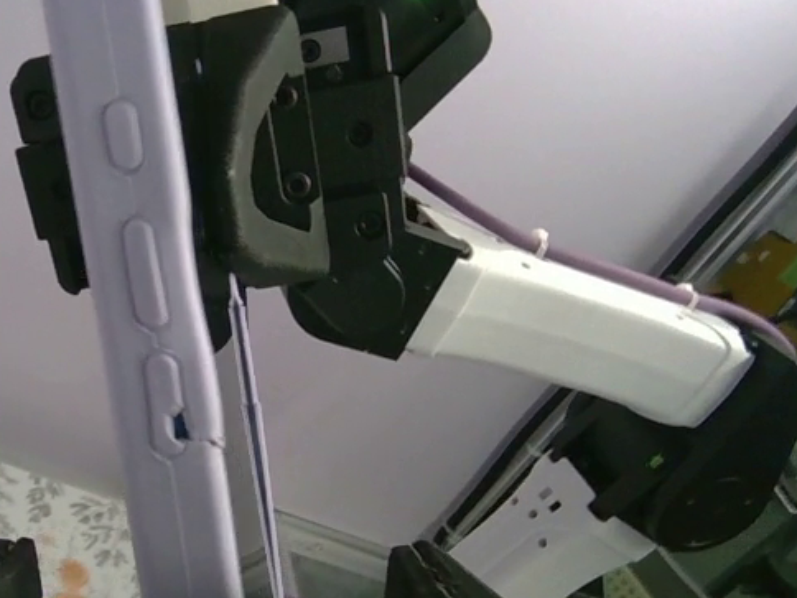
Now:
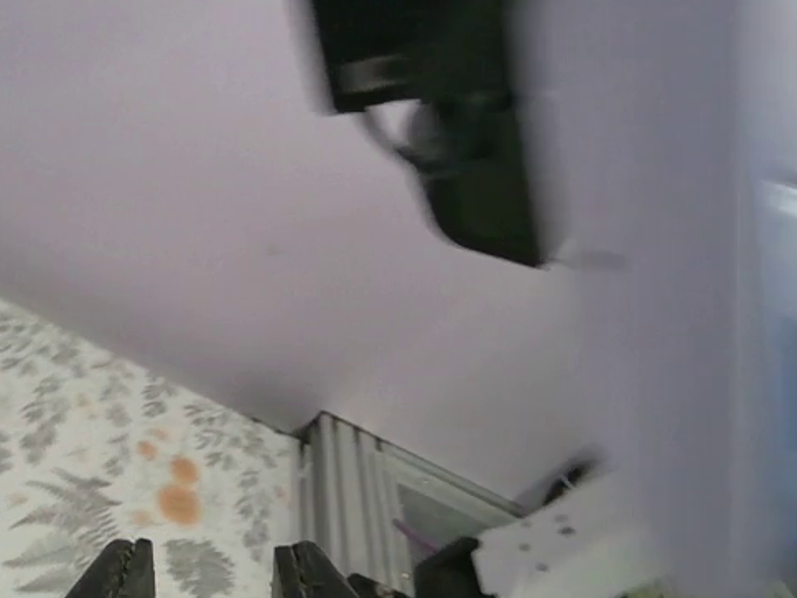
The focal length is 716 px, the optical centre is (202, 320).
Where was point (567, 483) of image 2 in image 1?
[448, 530]
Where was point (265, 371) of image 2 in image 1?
hidden
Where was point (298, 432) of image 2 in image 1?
hidden
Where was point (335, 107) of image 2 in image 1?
moved
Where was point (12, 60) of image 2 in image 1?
out of view
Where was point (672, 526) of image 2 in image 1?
moved
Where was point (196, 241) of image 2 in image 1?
[68, 339]
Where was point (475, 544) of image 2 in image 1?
out of view
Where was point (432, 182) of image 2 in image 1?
moved
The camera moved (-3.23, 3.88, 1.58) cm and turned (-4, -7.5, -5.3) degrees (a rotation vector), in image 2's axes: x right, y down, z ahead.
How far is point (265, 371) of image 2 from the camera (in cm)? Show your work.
Match in image 1: hidden, so can't triangulate
Estimated depth ≈ 78.0 cm
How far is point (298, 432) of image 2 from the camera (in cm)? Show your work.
Match in image 1: hidden, so can't triangulate
Estimated depth ≈ 80.5 cm
